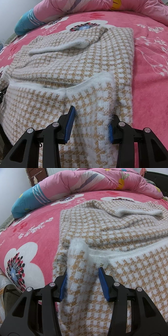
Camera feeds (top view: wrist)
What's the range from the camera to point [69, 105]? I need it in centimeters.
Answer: 13.1 centimeters
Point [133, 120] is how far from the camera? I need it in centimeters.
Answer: 11.1 centimeters
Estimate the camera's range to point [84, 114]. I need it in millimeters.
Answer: 111 millimeters
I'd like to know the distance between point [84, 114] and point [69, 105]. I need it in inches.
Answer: 1.3 inches
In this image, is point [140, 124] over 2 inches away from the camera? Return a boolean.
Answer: true
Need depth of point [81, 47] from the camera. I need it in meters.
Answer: 0.185 meters
